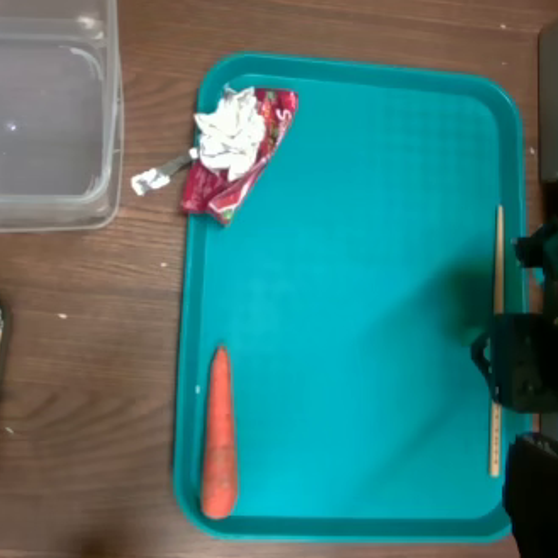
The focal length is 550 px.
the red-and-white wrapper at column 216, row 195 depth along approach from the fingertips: 36.5 centimetres
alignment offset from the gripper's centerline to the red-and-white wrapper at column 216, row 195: 2.5 centimetres left, then 8.2 centimetres down
